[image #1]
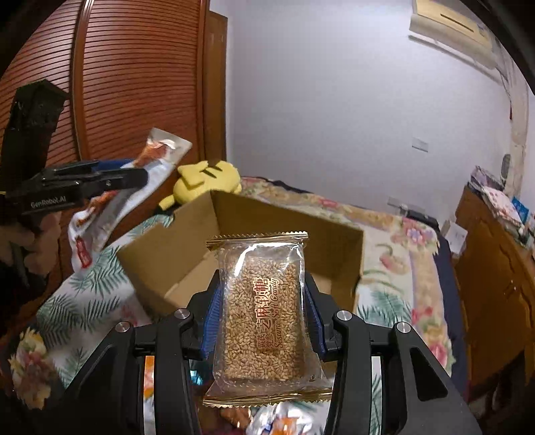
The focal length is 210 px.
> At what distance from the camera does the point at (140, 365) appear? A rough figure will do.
0.06 meters
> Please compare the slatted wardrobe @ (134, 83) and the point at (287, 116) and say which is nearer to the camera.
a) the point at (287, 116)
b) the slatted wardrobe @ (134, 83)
b
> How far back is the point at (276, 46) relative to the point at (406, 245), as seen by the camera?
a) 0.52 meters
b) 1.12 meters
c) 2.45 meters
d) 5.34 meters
a
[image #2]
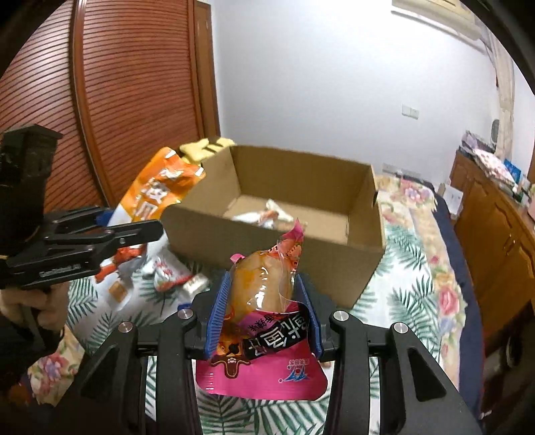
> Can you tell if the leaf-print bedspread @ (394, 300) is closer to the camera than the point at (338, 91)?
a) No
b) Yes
b
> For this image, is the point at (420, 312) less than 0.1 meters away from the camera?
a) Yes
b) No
b
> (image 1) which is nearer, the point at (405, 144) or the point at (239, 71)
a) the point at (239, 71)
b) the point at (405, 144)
b
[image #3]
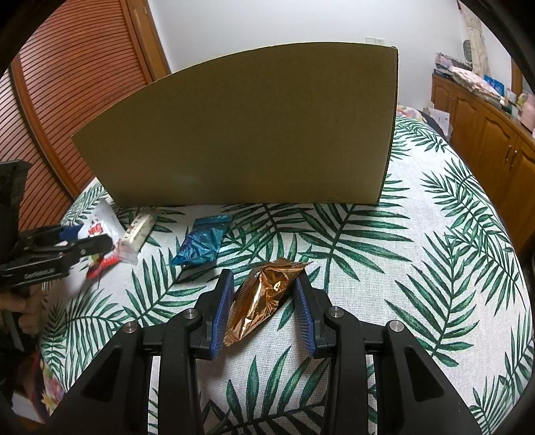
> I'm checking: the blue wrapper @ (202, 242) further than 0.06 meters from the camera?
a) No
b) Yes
b
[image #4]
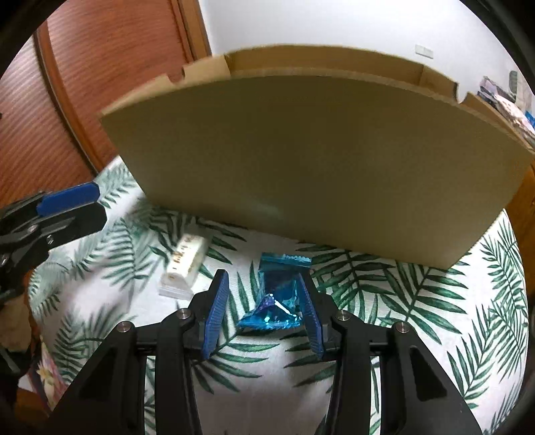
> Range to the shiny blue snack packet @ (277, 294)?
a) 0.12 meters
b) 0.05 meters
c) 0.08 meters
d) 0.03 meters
a
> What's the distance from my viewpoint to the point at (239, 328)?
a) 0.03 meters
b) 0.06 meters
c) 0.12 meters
c
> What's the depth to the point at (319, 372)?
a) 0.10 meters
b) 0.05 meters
a
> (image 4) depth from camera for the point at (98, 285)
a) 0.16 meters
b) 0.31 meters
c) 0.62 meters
a
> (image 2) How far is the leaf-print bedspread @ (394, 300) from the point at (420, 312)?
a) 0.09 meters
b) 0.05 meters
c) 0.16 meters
b
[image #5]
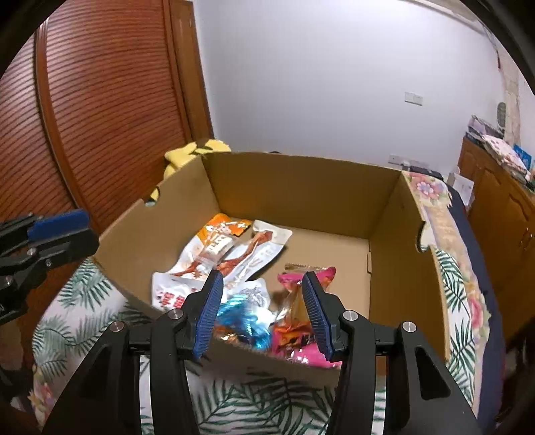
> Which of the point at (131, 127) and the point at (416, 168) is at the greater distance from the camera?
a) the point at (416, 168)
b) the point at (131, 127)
a
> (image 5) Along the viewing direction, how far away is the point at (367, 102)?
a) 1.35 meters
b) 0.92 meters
a
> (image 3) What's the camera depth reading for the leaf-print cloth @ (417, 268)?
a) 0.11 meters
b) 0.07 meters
a
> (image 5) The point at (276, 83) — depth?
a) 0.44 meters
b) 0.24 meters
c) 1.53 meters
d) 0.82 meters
c
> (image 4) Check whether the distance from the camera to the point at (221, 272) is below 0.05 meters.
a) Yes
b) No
b
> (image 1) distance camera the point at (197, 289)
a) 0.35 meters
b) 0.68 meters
a
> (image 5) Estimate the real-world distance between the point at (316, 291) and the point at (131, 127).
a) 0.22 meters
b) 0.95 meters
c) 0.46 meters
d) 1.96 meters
b
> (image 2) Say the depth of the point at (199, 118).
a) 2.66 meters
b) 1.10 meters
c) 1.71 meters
b
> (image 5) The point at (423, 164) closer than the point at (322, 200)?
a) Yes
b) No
b
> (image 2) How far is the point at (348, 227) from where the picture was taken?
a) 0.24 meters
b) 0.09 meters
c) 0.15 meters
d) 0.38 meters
d
